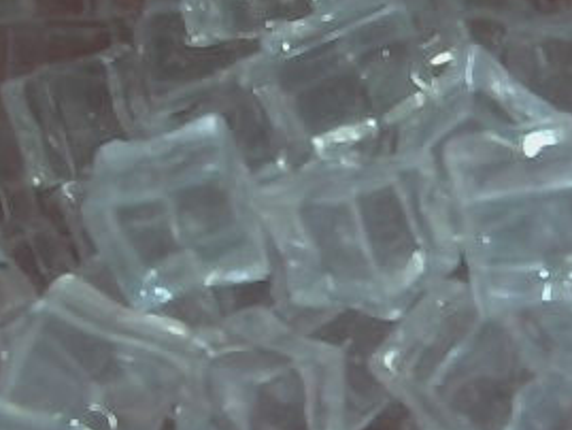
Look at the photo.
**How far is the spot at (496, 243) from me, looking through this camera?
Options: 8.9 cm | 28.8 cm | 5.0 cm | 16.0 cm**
16.0 cm

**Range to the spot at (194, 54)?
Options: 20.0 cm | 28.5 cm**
20.0 cm

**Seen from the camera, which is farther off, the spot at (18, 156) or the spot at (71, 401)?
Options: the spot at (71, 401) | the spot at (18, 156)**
the spot at (18, 156)

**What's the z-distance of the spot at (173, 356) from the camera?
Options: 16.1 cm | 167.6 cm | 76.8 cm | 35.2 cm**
16.1 cm

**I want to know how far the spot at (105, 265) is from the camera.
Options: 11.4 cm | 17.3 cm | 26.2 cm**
17.3 cm

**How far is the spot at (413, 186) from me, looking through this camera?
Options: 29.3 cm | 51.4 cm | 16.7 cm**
16.7 cm

